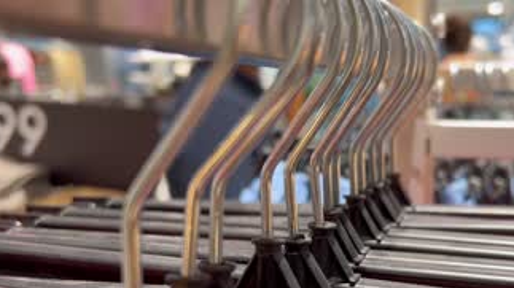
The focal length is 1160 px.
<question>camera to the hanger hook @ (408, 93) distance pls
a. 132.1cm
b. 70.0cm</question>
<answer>b.</answer>
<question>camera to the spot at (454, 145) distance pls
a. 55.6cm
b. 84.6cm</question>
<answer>b.</answer>
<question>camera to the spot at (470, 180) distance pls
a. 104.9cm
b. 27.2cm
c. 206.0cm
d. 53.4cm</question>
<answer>a.</answer>
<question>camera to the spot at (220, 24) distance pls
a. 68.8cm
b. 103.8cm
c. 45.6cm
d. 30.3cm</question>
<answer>c.</answer>
